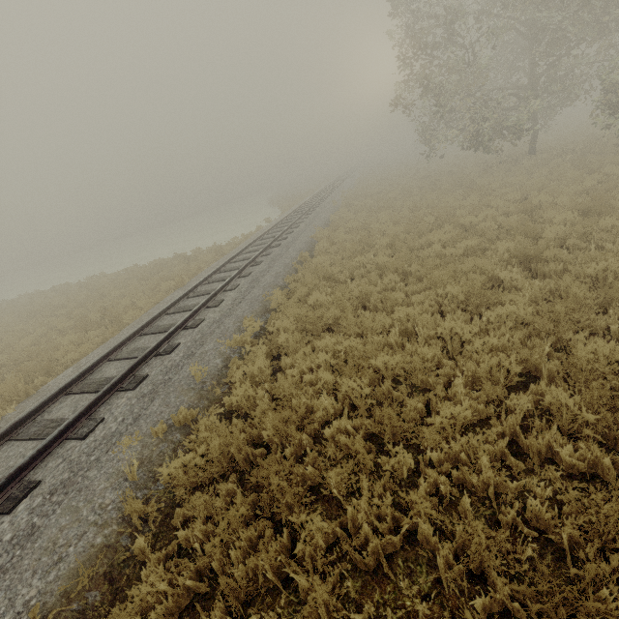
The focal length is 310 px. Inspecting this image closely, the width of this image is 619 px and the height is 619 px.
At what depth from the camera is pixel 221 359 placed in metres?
6.95

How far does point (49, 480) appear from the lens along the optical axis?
15.2 feet

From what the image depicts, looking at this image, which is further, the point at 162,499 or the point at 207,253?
the point at 207,253

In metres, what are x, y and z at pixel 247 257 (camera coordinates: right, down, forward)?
(-2.86, -2.37, 14.18)

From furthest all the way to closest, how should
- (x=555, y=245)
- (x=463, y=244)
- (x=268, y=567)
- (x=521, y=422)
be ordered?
(x=463, y=244) > (x=555, y=245) > (x=521, y=422) > (x=268, y=567)

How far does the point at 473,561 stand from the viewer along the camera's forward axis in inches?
109

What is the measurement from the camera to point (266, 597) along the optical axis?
3213 mm

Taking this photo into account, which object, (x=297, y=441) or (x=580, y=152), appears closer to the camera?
(x=297, y=441)

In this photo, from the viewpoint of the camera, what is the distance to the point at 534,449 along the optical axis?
3543 millimetres

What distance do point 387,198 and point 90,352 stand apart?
1687 cm

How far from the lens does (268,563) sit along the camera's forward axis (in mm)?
3168

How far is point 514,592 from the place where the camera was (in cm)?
252

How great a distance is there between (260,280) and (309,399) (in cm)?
667

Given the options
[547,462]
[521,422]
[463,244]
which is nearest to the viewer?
[547,462]

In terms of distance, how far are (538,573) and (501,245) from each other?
7.69 meters

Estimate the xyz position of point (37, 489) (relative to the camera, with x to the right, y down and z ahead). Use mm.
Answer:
(-3993, 2645, 4539)

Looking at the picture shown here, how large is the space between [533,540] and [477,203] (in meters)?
13.0

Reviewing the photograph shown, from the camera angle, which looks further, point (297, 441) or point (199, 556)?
point (297, 441)

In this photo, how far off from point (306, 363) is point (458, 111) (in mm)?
22871

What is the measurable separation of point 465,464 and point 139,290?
15792 mm

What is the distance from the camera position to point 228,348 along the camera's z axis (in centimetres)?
730

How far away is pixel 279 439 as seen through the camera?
4715 mm
